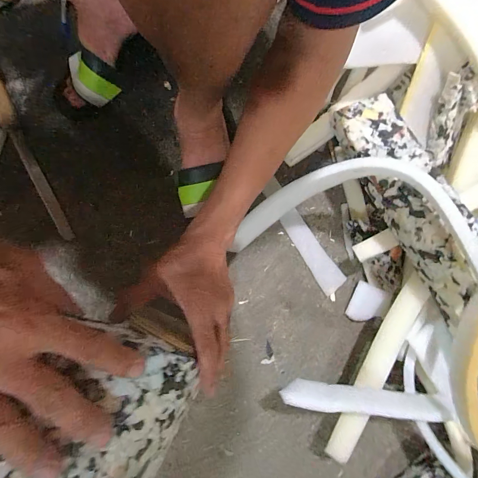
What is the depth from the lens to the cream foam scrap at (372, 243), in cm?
38.8
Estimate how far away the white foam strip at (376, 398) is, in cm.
31.6
